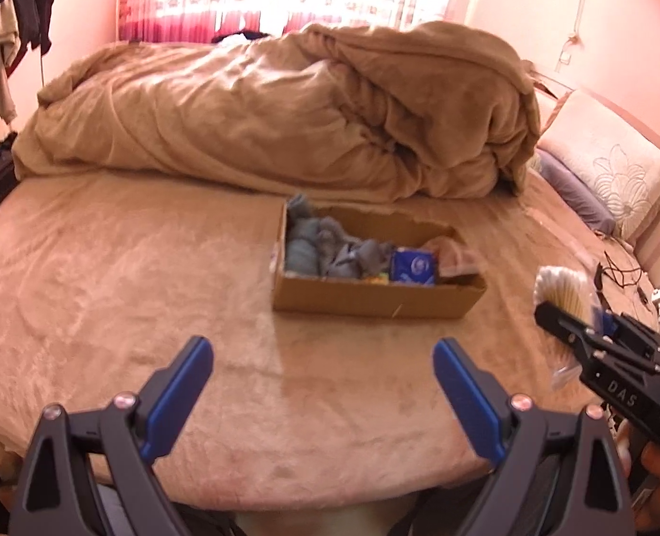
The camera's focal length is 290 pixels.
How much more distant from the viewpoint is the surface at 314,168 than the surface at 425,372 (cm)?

15.7 cm more distance.

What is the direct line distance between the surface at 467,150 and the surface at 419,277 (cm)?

27.3 cm or so.

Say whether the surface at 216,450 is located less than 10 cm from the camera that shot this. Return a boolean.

False

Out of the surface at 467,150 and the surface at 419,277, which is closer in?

Should be the surface at 419,277.

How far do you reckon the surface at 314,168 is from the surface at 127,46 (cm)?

The distance is about 69.7 cm.

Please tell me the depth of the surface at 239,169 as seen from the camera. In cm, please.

45.6 cm, roughly.

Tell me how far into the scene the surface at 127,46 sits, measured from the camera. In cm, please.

48.4 cm or so.

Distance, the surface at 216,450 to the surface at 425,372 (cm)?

Approximately 23.9 cm.

